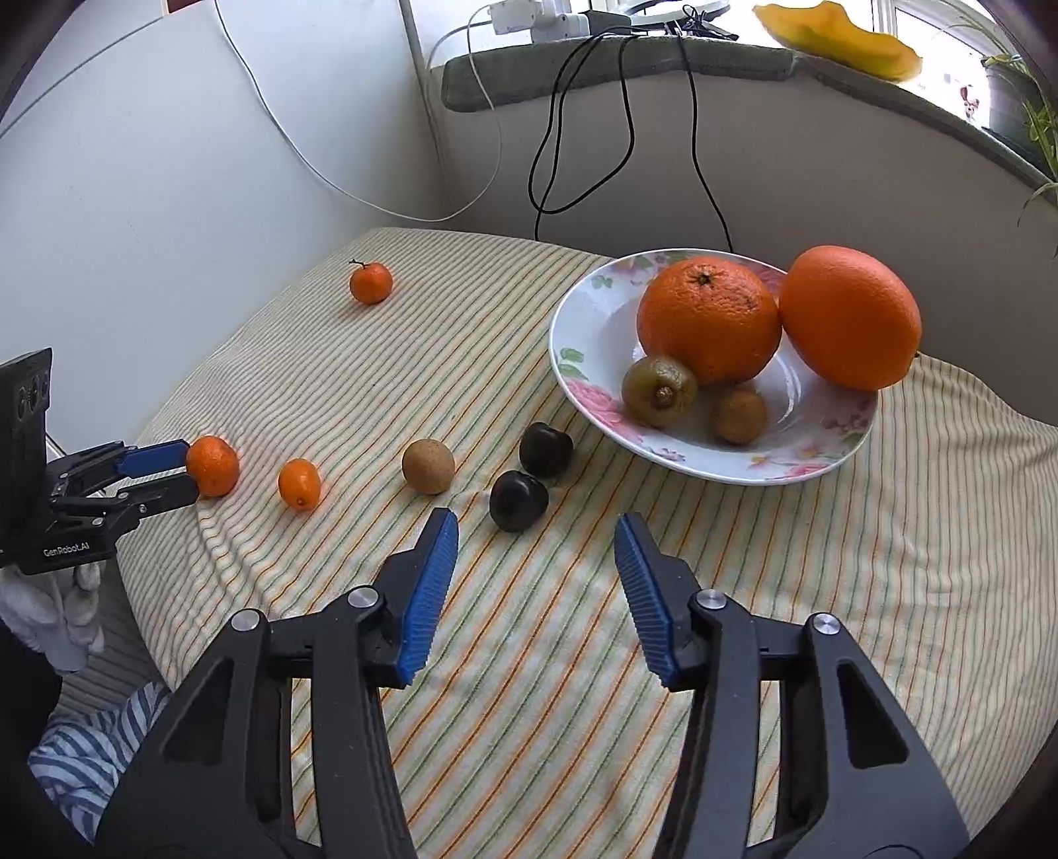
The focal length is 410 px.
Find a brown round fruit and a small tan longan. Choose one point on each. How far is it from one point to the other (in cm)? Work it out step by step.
Brown round fruit: at (740, 415), depth ≈ 16.4 cm
Small tan longan: at (428, 463), depth ≈ 18.0 cm
Gap across the image ≈ 14.1 cm
Depth gap = 18.0 - 16.4 = 1.6 cm
Straight-line distance = √(gap across the image² + depth gap²) = √(14.1² + 1.6²) = 14.2 cm
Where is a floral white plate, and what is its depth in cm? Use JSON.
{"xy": [817, 421], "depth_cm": 16.2}
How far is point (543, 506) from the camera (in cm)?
17.0
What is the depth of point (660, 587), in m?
0.080
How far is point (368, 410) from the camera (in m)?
0.239
